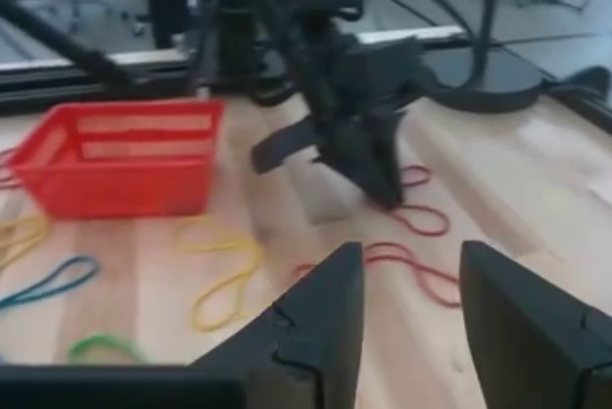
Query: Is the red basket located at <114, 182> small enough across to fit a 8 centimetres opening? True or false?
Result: False.
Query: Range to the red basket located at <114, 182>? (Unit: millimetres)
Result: I'd say 397 millimetres.
